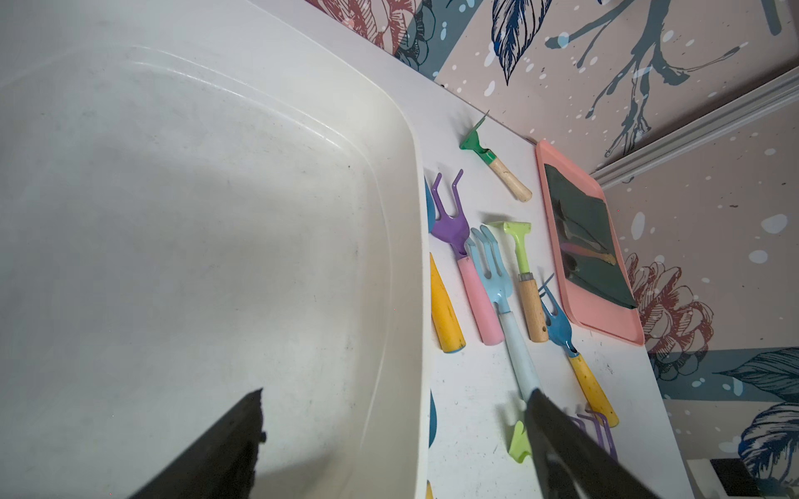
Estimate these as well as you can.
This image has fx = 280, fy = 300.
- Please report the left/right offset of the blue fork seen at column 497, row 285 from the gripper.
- It's 13.6 centimeters to the right.
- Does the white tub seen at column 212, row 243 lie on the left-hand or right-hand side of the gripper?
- The white tub seen at column 212, row 243? left.
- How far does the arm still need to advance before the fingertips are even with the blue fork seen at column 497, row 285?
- 24.5 centimeters.
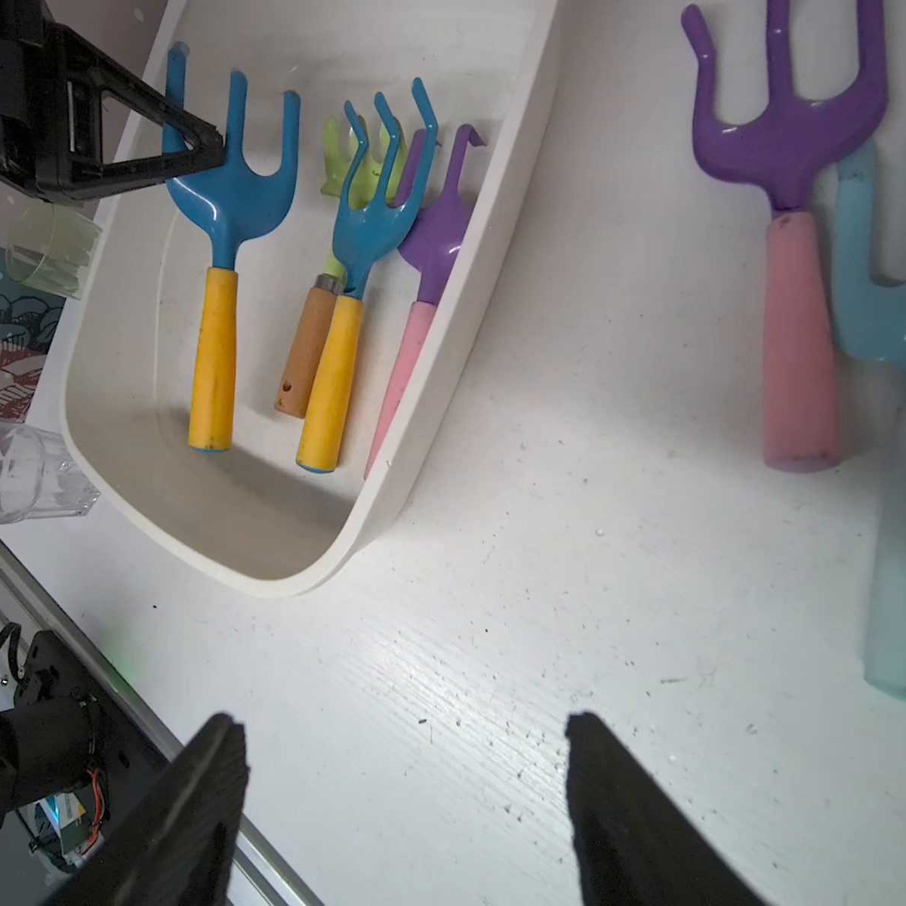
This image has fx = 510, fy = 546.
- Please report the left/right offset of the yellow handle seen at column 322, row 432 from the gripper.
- It's 4.5 centimeters to the left.
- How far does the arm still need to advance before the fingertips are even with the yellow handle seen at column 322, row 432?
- 21.5 centimeters.
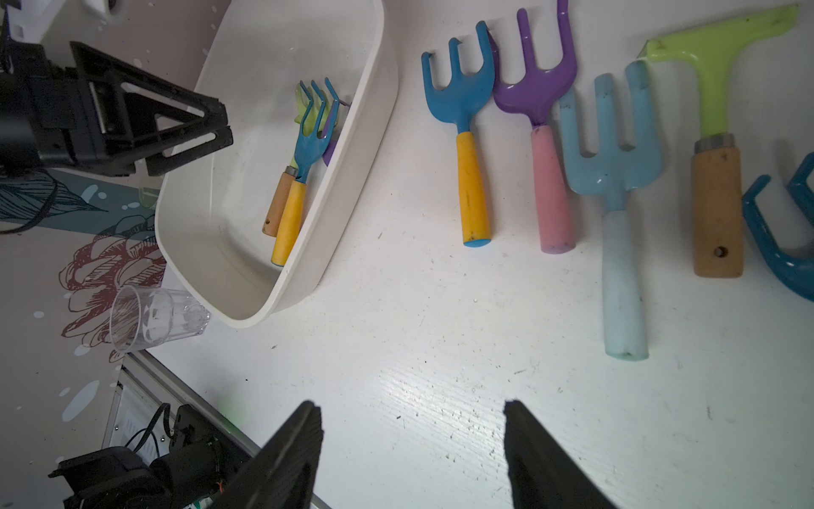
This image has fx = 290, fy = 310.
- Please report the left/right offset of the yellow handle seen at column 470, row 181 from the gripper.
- It's 5.8 centimeters to the right.
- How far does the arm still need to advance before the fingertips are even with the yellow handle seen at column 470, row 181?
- 20.1 centimeters.
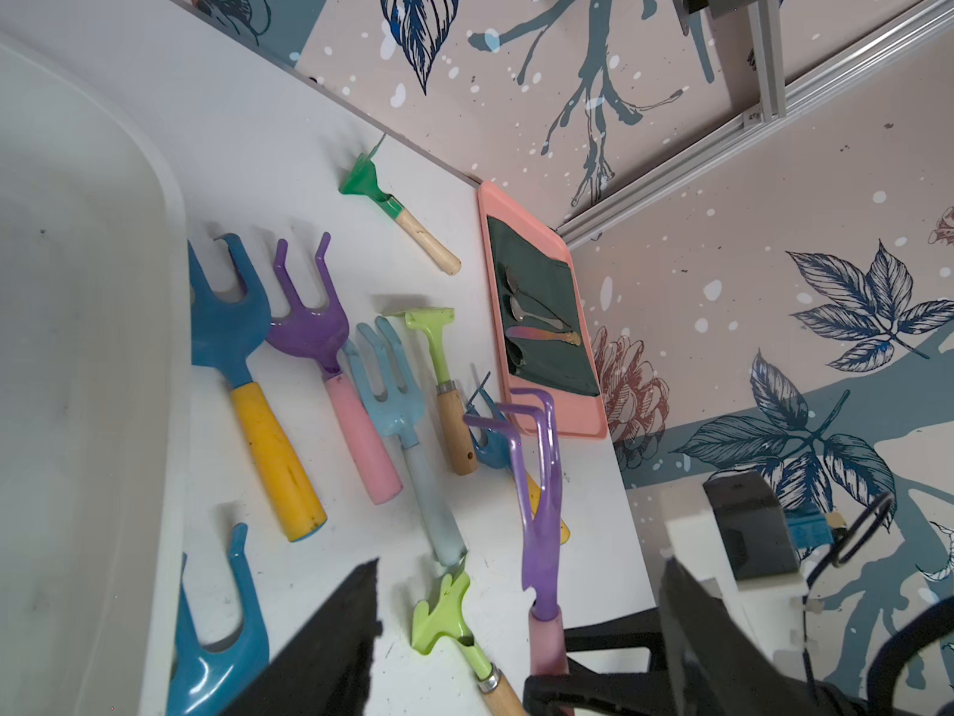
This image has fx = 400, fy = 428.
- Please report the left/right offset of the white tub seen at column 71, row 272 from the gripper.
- It's 25.0 centimeters to the left.
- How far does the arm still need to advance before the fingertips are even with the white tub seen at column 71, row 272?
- 15.5 centimeters.
